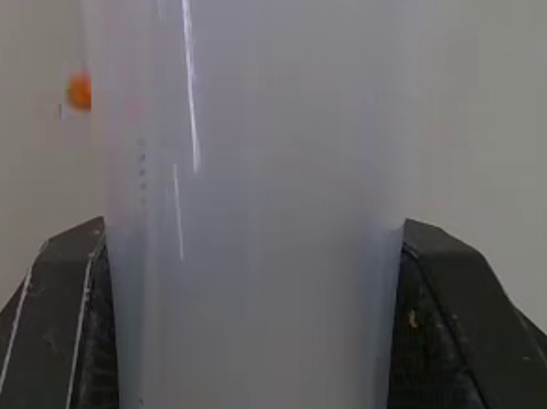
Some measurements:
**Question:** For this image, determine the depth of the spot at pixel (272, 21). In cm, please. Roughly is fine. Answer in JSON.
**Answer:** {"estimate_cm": 7}

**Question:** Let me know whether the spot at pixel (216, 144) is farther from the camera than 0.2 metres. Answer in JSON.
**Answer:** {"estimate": false}

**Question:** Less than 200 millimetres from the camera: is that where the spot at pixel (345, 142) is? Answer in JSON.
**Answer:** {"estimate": true}

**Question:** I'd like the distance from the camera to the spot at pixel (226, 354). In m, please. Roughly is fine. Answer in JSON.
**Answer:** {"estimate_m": 0.08}

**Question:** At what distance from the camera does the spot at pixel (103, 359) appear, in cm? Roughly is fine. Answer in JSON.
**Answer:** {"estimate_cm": 7}

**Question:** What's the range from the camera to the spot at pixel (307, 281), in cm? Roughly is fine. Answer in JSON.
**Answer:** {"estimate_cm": 8}

